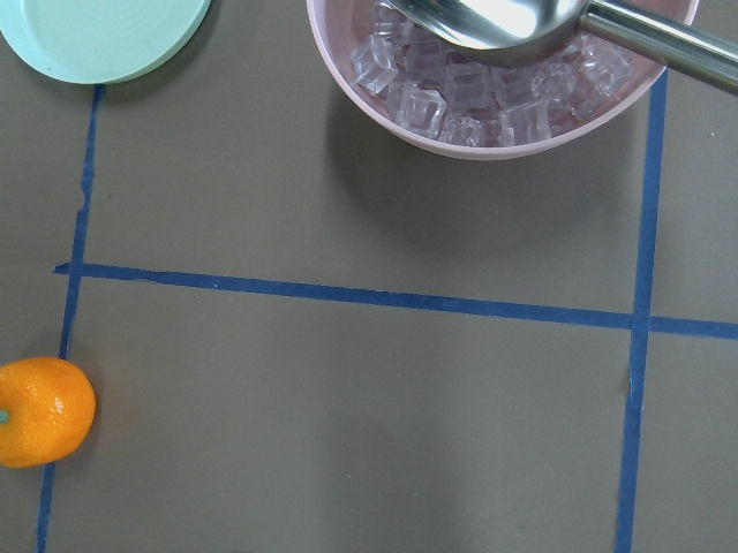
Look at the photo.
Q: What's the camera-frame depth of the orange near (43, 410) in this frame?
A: 346 mm.
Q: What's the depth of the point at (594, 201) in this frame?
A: 350 mm.
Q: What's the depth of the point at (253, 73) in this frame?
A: 391 mm.
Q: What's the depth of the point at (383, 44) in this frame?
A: 327 mm.
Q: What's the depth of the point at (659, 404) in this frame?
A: 337 mm.
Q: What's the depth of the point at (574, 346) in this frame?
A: 346 mm.
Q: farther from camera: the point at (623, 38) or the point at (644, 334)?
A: The point at (644, 334).
